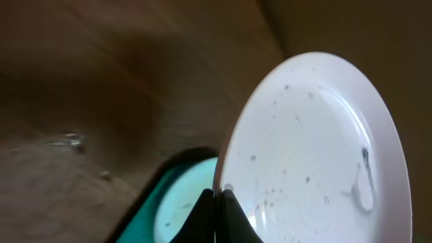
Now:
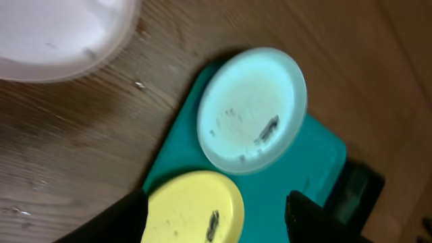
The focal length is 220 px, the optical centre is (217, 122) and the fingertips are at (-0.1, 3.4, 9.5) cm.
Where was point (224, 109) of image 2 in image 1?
[182, 204]
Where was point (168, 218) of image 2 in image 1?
out of view
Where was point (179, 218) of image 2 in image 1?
out of view
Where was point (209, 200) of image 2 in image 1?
out of view
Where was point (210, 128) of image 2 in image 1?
[166, 222]
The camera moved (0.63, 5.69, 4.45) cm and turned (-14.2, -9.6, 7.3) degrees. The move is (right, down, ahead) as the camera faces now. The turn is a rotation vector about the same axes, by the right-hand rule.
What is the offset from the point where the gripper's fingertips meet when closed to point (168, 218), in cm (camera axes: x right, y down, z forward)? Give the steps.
In image 1: out of view, so can't triangulate
Depth ≈ 31.1 cm
Right of the camera = (x − centre x) × depth ÷ focal length = (168 − 217) × 31.1 ÷ 220 = -6.9 cm
Down from the camera = (y − centre y) × depth ÷ focal length = (218 − 122) × 31.1 ÷ 220 = 13.6 cm
Offset = (right, down, depth) − fingertips = (-6.9, 13.6, 31.1) − (-0.1, 3.4, 9.5) = (-6.8, 10.2, 21.6) cm
Would closing now pinch that exact spot? no
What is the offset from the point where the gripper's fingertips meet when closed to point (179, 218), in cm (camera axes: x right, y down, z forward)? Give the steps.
In image 1: out of view, so can't triangulate
Depth ≈ 32.1 cm
Right of the camera ≈ -5.7 cm
Down from the camera ≈ 14.1 cm
Offset = (right, down, depth) − fingertips = (-5.7, 14.1, 32.1) − (-0.1, 3.4, 9.5) = (-5.6, 10.7, 22.6) cm
Would closing now pinch that exact spot? no
